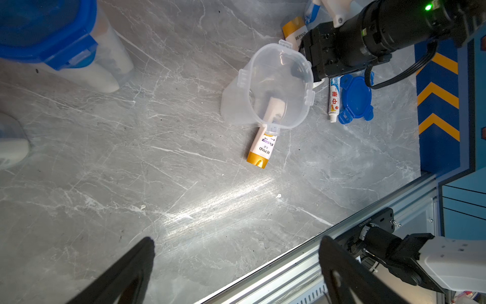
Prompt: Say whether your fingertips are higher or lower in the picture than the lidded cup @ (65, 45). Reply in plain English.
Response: In the picture, the fingertips appear lower than the lidded cup @ (65, 45).

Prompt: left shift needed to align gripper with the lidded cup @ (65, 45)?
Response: Yes.

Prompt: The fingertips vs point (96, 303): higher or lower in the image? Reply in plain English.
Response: In the image, the fingertips appear higher than point (96, 303).

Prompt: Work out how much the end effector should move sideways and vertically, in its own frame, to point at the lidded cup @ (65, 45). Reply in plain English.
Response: To line the gripper up with the lidded cup @ (65, 45) in its own frame, it should move 115 millimeters left and 95 millimeters up.

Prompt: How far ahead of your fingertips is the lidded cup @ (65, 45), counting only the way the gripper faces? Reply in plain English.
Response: Depth-wise, along the approach, the lidded cup @ (65, 45) lies in front of the fingers by 69 millimeters.

